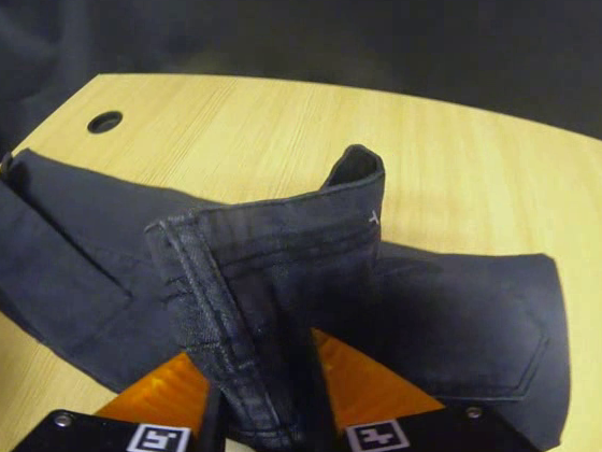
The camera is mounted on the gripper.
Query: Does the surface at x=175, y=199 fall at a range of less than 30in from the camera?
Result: yep
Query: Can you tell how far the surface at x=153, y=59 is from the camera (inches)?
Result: Roughly 19.1in.
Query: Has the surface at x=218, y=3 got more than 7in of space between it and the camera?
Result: yep
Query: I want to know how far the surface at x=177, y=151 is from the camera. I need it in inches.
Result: Estimated at 14.4in.
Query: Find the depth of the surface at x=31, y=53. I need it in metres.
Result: Roughly 0.487m.
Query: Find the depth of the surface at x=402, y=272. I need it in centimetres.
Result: I'd say 24.3cm.
